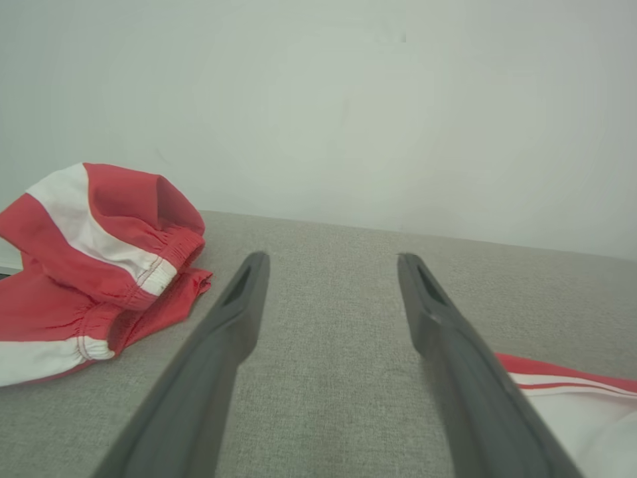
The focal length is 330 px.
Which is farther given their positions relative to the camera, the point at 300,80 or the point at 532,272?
the point at 300,80

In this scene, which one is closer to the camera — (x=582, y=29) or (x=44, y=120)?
(x=582, y=29)

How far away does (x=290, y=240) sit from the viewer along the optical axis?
1.257 feet

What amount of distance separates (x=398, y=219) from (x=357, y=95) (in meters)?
0.233

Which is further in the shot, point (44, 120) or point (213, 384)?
point (44, 120)

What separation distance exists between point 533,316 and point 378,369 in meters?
0.170

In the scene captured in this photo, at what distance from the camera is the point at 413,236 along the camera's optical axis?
43.3 centimetres

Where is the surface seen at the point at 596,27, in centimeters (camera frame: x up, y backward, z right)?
(32.5, -47.7, 42.6)

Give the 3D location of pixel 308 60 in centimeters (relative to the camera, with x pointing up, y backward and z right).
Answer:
(28.4, -51.8, -1.5)

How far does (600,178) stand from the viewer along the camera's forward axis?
0.569 metres

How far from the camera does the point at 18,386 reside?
0.647ft

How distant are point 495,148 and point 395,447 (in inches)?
21.27

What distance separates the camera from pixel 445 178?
0.585m

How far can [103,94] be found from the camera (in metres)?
0.553

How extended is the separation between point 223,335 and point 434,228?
1.985ft

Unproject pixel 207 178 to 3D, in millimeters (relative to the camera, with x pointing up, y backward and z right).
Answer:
(114, -607, -208)

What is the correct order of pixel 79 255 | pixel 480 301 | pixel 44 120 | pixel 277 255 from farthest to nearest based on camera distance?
pixel 44 120 > pixel 277 255 > pixel 480 301 > pixel 79 255

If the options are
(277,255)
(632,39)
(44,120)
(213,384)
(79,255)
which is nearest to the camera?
(213,384)

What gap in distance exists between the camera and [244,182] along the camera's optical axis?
0.608m

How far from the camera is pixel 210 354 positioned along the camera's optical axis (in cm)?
7.1

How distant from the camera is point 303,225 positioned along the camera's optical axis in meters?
0.430

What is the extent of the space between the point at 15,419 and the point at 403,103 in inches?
23.01

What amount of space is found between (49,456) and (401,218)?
57.4 cm
